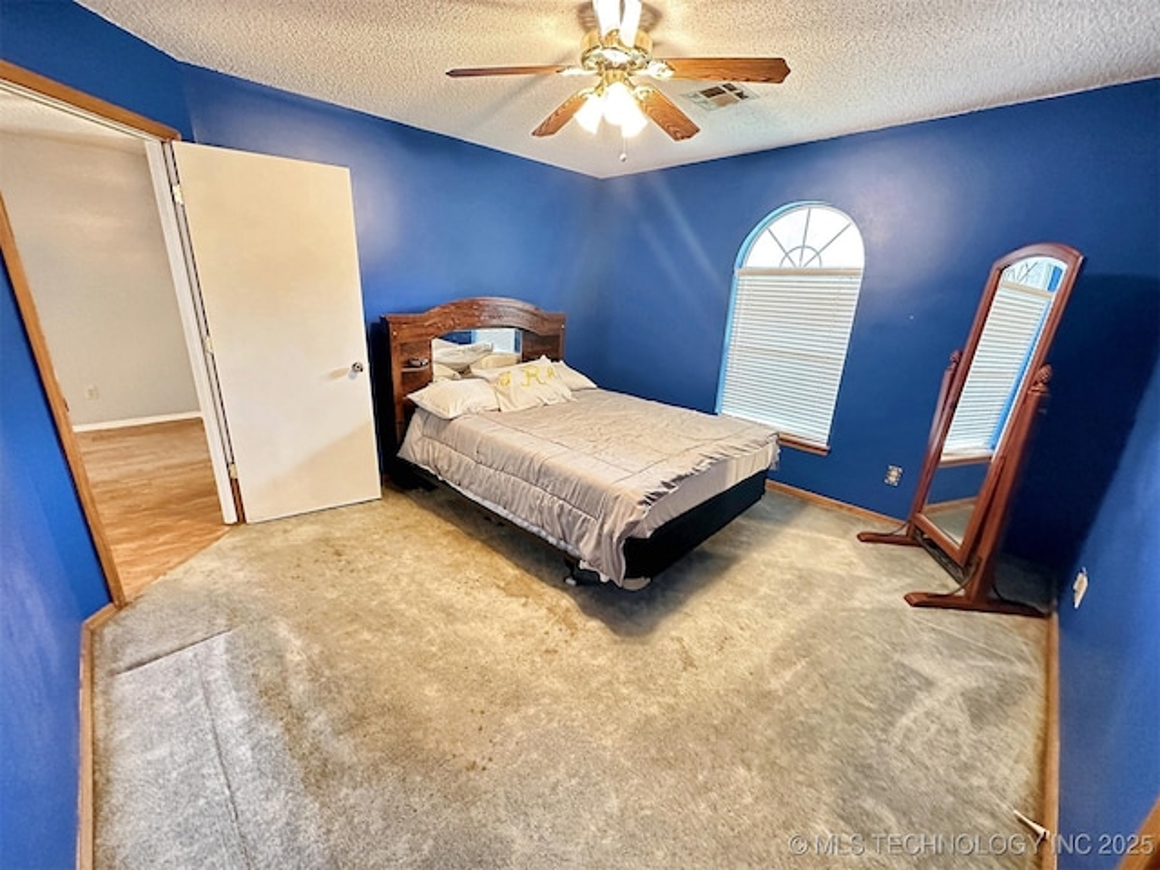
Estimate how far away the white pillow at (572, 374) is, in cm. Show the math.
Edge pixels: (553, 362), (596, 389)
Actual size ~ 42.7 cm
Apparent size = sqrt((596 - 553)**2 + (389 - 362)**2) = 51 px
Focal length ~ 450 px
Distance from the camera = focal length * actual size / apparent size = 450 * 42.7 / 51 = 376.8 cm
